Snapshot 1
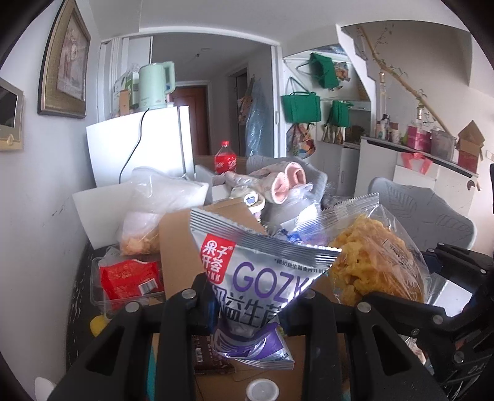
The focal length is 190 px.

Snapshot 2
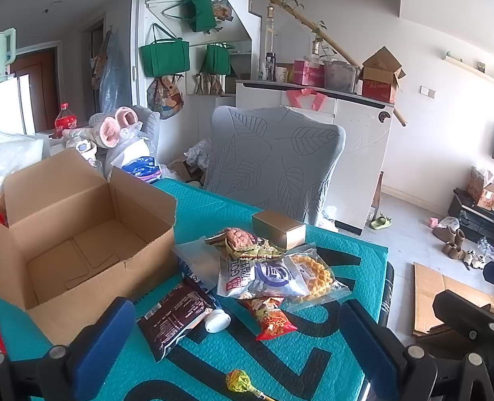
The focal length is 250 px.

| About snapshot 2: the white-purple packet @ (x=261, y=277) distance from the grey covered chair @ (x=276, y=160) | 0.478 m |
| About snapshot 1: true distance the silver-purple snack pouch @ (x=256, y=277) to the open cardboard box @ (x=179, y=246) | 0.324 m |
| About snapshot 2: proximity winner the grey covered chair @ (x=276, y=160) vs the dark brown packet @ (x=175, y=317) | The dark brown packet |
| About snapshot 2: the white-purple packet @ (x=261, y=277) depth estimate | 0.285 m |
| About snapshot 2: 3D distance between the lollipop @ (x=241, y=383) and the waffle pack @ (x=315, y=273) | 0.195 m |
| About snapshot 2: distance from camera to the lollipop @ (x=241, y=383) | 0.199 m |
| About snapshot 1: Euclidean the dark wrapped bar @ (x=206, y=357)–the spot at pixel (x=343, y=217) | 0.279 m |
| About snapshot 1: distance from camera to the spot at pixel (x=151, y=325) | 0.062 m |
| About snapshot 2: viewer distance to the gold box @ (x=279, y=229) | 0.401 m |
